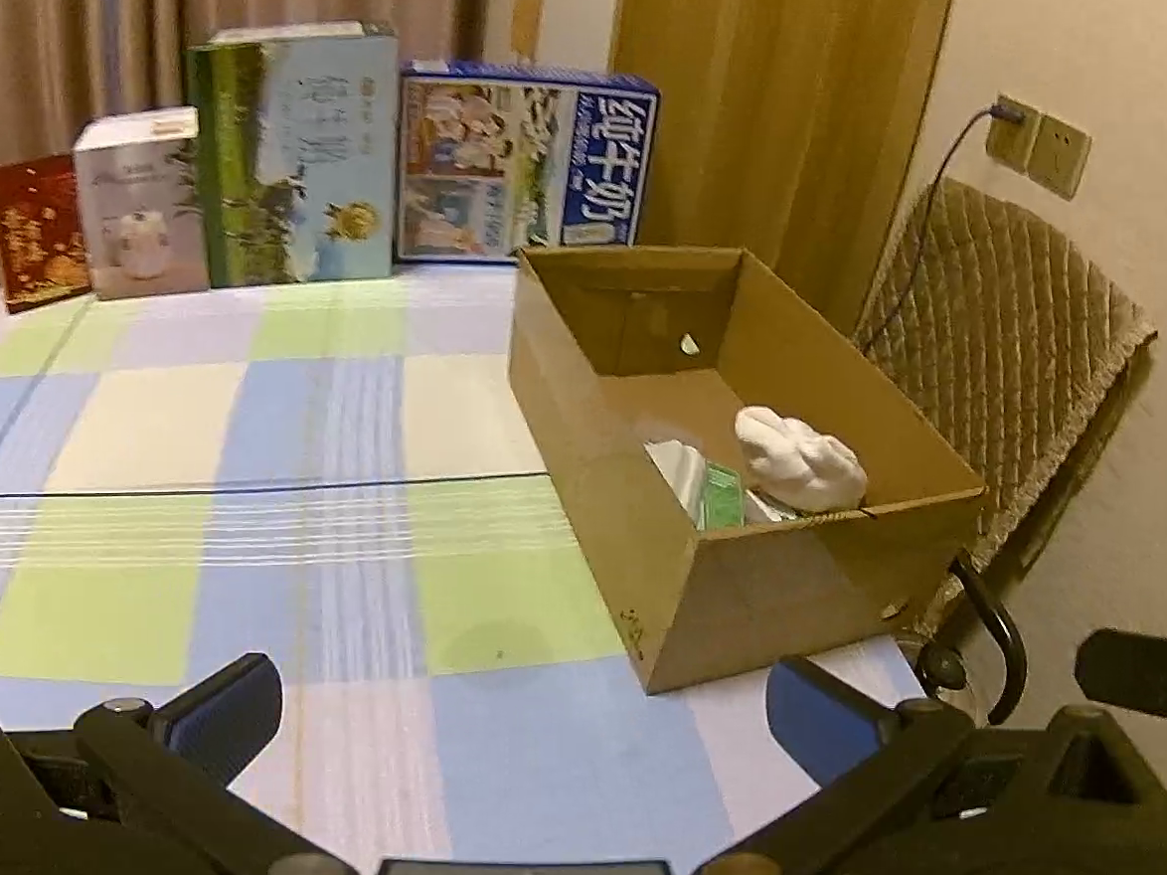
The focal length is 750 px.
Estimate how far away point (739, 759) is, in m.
0.387
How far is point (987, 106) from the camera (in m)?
0.775
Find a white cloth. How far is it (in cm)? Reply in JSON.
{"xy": [801, 466], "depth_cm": 48.1}
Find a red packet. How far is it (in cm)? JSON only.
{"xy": [34, 197], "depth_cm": 60.9}
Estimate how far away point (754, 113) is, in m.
0.851
